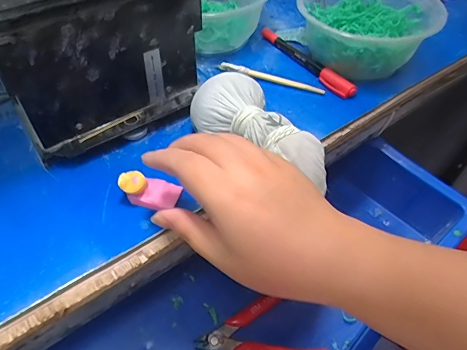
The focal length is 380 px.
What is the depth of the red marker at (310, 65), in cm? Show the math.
Opposite edges: (261, 33), (354, 95)
Actual span across the view ≈ 11.7 cm
Span in the image = √((354 − 261)² + (95 − 33)²) = 112 px
Distance = focal length × actual span ÷ span in the image = 380 × 11.7 ÷ 112 = 39.7 cm
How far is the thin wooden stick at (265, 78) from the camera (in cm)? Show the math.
Opposite edges: (218, 65), (325, 91)
Actual span across the view ≈ 11.1 cm
Span in the image = √((325 − 218)² + (91 − 65)²) = 110 px
Distance = focal length × actual span ÷ span in the image = 380 × 11.1 ÷ 110 = 38.3 cm
